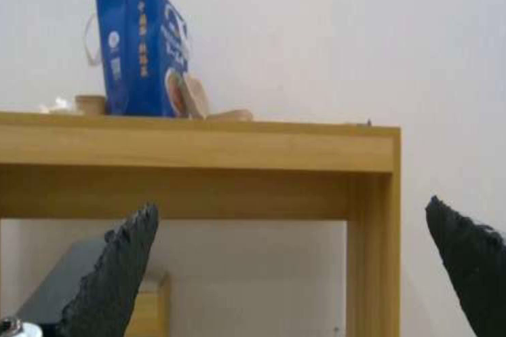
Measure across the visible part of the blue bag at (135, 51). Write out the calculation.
Real size: about 27.1 cm
Edge pixels: (102, 55), (187, 47)
Apparent size = sqrt((187 - 102)^2 + (55 - 47)^2) = 85 px
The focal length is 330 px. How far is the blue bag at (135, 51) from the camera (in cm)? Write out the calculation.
Depth = focal length * real size / apparent size = 330 * 27.1 / 85 = 105.2 cm
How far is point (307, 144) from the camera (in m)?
1.006
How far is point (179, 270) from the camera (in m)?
1.380
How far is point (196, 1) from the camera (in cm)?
136.1
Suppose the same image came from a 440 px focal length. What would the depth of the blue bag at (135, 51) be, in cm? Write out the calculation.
Depth = focal length * real size / apparent size = 440 * 27.1 / 85 = 140.3 cm
